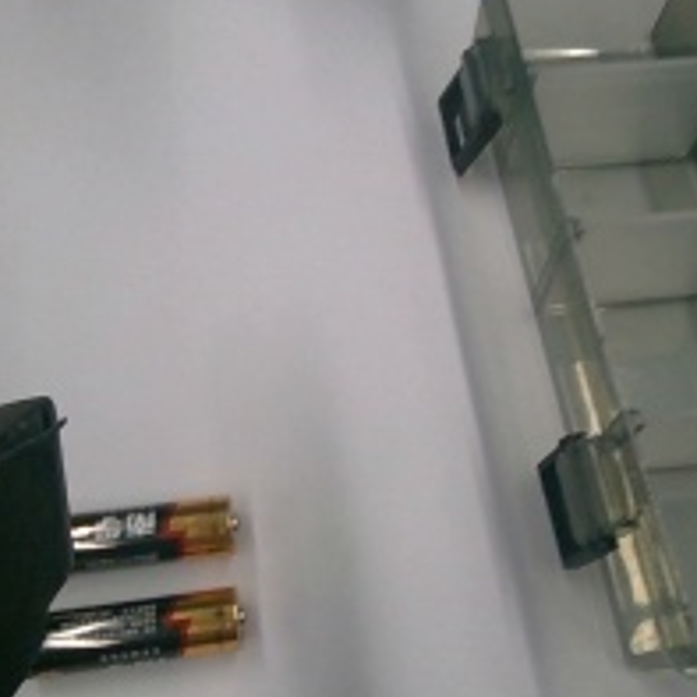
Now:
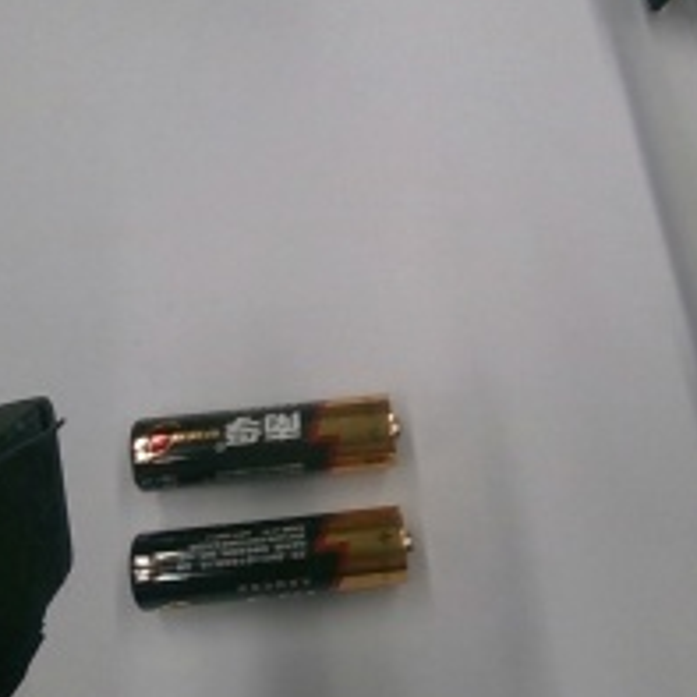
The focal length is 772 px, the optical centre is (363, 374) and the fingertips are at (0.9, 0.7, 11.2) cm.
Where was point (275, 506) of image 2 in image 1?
[133, 590]
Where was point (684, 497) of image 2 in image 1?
[470, 574]
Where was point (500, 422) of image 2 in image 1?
[327, 514]
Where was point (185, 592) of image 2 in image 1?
[57, 663]
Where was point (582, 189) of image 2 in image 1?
[398, 320]
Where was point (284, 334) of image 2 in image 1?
[149, 445]
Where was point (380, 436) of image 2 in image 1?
[220, 530]
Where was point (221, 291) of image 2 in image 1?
[97, 409]
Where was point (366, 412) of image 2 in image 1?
[209, 510]
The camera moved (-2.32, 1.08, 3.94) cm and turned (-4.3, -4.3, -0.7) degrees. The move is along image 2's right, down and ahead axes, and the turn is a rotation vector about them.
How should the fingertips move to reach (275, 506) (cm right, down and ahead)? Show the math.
In image 1: (133, 590)
Lens distortion: small
With the camera's turn undone = (133, 590) rotated by (4.3, 4.3, 0.7) degrees = (196, 523)
Disparity in x = 196 − 275 = -79 px
Pixels from centre = 196 − 363 = -167 px
Depth = (focal length × move right − pixels from centre × move ahead) / disparity = (772 × (-2.32) − (-167) × 3.94) / (-79) = (-1791.04 − (-657.98)) / (-79) = -1133.06 / (-79) = 14.3 cm
Right of the camera = (x − centre x) × depth / focal length = (275 − 363) × 14.3 / 772 = -1.6 cm
Down from the camera = (y − centre y) × depth / focal length = (506 − 374) × 14.3 / 772 = 2.4 cm
From the fingertips = (right, down, depth) − fingertips = (-1.6, 2.4, 14.3) − (0.9, 0.7, 11.2) = (-2.5, 1.7, 3.1) cm
Between the fingers? no
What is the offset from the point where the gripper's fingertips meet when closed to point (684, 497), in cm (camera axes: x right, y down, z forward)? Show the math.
In image 1: (470, 574)
Lens distortion: small
With the camera's turn undone = (470, 574) rotated by (4.3, 4.3, 0.7) degrees = (525, 517)
Disparity in x = 525 − 684 = -159 px
Pixels from centre = 525 − 363 = 162 px
Depth = (focal length × move right − pixels from centre × move ahead) / disparity = (772 × (-2.32) − 162 × 3.94) / (-159) = (-1791.04 − 638.28) / (-159) = -2429.32 / (-159) = 15.3 cm
Right of the camera = (x − centre x) × depth / focal length = (684 − 363) × 15.3 / 772 = 6.4 cm
Down from the camera = (y − centre y) × depth / focal length = (497 − 374) × 15.3 / 772 = 2.4 cm
From the fingertips = (right, down, depth) − fingertips = (6.4, 2.4, 15.3) − (0.9, 0.7, 11.2) = (5.5, 1.7, 4.1) cm
Between the fingers? no
